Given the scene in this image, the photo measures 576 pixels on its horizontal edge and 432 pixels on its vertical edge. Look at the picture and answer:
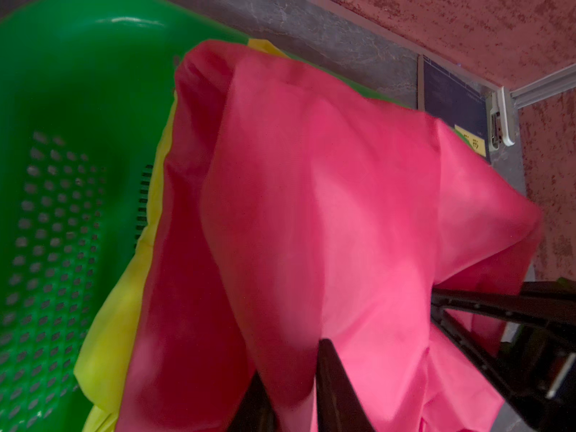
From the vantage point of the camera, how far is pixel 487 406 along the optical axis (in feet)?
0.52

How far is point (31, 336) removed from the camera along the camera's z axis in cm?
11.8

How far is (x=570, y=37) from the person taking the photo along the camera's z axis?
0.40 meters

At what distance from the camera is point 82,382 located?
14.0 cm

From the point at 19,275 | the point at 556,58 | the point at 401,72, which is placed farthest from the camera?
the point at 556,58

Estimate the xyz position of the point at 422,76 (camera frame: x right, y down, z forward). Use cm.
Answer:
(20.9, -20.3, 36.3)

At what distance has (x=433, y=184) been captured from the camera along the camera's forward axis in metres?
0.12

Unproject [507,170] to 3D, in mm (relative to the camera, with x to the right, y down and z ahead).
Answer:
(456, -89, 477)

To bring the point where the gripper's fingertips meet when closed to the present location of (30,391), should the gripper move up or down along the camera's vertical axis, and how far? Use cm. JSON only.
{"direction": "down", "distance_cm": 2.7}

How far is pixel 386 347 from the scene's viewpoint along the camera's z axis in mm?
123

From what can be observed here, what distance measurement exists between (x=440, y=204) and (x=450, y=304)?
0.07m

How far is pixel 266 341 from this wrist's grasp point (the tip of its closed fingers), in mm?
27

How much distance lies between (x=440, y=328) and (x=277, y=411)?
0.461 ft

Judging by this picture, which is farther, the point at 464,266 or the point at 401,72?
the point at 401,72

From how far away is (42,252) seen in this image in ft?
0.40

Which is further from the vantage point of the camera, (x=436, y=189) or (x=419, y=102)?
(x=419, y=102)

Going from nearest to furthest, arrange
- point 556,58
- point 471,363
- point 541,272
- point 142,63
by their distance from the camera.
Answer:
point 142,63
point 471,363
point 556,58
point 541,272

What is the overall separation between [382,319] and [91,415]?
0.17 meters

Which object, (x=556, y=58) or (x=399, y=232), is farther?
(x=556, y=58)

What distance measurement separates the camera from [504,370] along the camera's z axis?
5.37 inches

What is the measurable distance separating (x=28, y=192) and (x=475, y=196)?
0.717ft

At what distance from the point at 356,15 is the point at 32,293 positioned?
0.42 metres

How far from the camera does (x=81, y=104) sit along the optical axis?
12.9 cm

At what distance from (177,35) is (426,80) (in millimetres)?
374

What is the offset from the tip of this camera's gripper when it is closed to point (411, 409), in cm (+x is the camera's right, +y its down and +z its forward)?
(6.6, 5.5, 4.1)

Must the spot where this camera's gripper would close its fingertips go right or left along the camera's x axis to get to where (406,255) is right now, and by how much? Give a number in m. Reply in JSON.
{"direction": "right", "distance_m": 0.054}

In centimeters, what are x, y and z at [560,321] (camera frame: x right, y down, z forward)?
(14.0, 5.1, 11.7)
